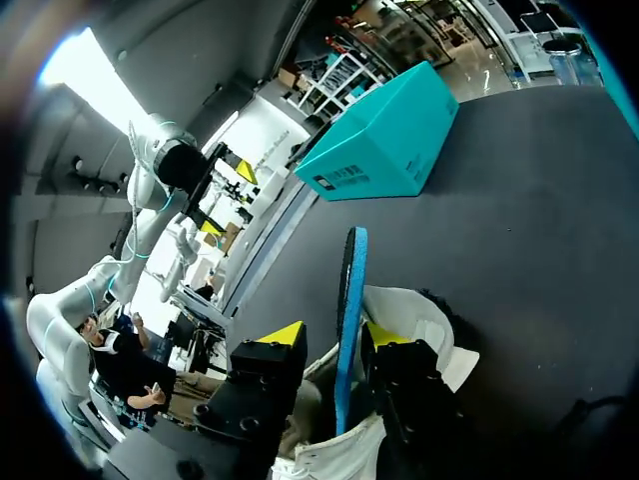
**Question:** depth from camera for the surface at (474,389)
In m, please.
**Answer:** 0.12 m.

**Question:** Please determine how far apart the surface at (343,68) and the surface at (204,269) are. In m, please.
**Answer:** 4.74 m

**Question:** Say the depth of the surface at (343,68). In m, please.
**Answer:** Close to 2.41 m.

